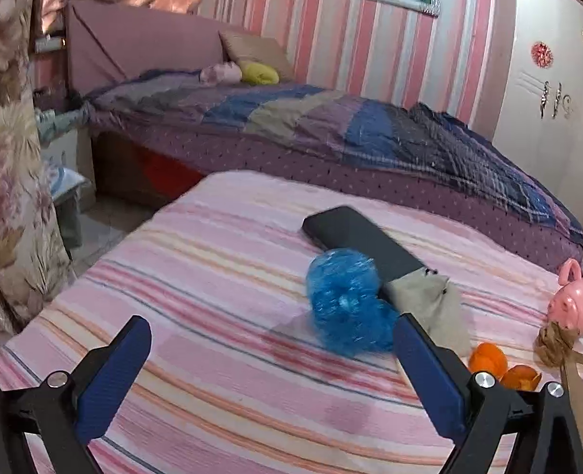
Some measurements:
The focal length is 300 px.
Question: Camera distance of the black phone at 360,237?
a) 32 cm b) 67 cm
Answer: a) 32 cm

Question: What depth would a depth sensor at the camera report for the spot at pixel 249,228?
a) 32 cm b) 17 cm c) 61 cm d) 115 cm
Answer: a) 32 cm

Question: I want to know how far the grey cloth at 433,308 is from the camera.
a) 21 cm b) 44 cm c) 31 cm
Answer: a) 21 cm

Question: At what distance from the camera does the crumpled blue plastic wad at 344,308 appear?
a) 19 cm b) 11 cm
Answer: a) 19 cm

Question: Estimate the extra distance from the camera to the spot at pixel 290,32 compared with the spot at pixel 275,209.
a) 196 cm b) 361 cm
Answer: a) 196 cm

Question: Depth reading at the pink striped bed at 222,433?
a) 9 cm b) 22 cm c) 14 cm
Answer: c) 14 cm

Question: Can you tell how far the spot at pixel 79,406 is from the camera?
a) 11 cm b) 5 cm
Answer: b) 5 cm

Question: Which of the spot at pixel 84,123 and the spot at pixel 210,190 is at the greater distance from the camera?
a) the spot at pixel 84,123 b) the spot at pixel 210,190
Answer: a) the spot at pixel 84,123

